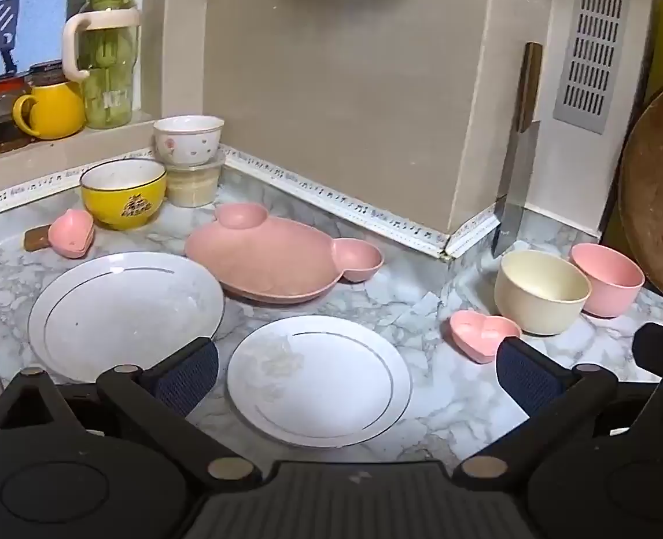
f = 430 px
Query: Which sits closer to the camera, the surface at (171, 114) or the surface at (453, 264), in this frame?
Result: The surface at (453, 264).
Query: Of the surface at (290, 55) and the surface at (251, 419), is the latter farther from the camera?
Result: No.
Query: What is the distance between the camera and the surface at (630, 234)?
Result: 529 mm.
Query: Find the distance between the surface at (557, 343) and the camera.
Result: 445 mm.
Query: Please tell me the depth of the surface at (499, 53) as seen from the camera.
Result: 404 mm.
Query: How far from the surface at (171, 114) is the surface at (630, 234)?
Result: 759 mm.
